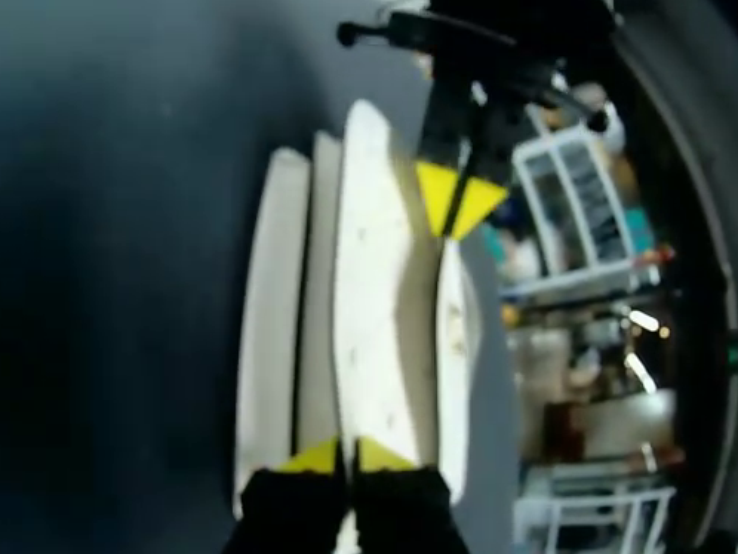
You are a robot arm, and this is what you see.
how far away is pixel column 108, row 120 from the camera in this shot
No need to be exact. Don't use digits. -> ten centimetres
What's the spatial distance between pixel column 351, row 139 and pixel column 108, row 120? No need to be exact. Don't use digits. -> twelve centimetres
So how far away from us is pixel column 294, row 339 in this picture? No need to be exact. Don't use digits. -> fourteen centimetres
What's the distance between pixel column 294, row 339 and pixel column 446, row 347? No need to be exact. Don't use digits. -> eight centimetres
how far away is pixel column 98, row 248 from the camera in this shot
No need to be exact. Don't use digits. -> nine centimetres
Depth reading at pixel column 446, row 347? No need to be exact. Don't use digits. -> fifteen centimetres
